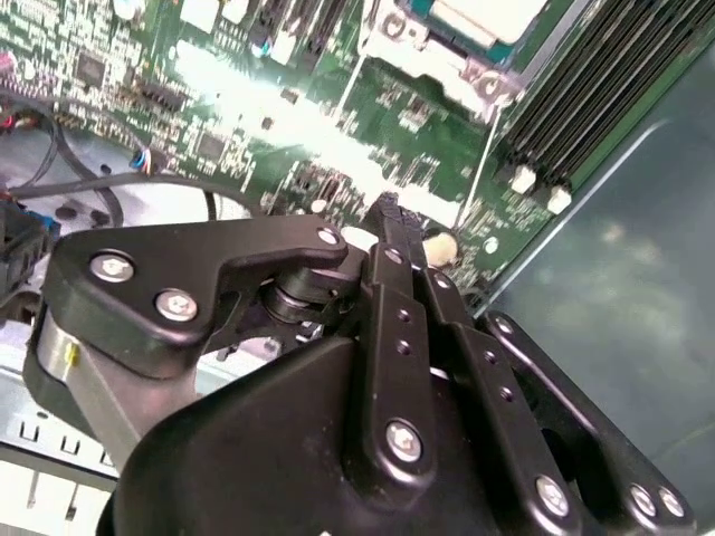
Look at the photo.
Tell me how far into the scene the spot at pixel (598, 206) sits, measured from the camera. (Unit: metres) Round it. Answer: approx. 0.20 m
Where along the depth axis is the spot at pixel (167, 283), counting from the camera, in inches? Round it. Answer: approx. 3 in
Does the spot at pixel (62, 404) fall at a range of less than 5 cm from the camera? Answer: no
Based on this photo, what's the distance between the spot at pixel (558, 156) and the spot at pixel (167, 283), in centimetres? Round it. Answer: approx. 18 cm
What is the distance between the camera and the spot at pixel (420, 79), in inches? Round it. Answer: approx. 7 in
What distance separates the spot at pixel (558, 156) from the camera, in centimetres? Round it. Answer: approx. 20 cm
